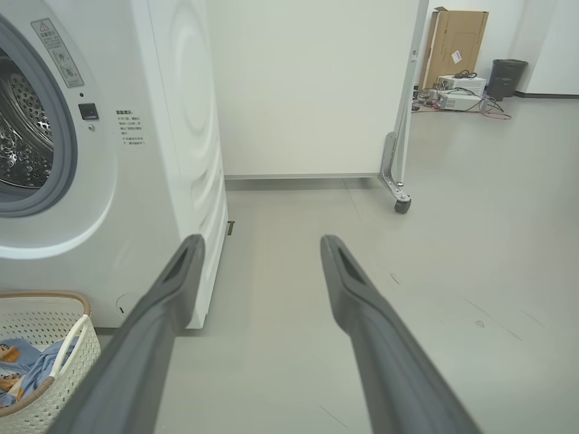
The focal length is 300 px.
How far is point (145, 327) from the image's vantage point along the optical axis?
0.063 metres

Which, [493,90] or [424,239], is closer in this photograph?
[424,239]

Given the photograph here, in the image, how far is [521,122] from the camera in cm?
201.9

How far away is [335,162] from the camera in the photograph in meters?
1.117

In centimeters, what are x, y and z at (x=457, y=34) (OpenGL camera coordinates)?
(141.6, 155.2, -265.2)

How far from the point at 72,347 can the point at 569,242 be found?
1.270 m

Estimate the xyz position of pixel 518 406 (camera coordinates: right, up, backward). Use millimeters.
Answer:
(384, -319, -531)

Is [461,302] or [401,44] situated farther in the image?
[401,44]

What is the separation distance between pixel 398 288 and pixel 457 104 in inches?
83.22

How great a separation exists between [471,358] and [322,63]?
0.846 m

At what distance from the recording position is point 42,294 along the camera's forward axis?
490 millimetres

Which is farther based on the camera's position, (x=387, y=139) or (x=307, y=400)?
(x=387, y=139)

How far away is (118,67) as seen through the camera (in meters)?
0.318

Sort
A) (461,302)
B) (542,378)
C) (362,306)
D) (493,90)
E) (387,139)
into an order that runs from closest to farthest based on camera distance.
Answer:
(362,306) < (542,378) < (461,302) < (387,139) < (493,90)

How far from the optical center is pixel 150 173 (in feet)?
1.278

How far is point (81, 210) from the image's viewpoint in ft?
1.416

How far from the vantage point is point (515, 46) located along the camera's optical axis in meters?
2.816

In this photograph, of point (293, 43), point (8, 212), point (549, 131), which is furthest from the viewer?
point (549, 131)

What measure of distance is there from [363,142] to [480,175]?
568 millimetres

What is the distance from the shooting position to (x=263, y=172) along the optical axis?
1111 millimetres

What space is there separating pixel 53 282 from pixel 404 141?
1100 millimetres

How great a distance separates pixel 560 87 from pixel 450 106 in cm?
122.7

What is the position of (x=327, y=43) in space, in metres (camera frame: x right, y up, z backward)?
(0.113, 0.520, -0.902)
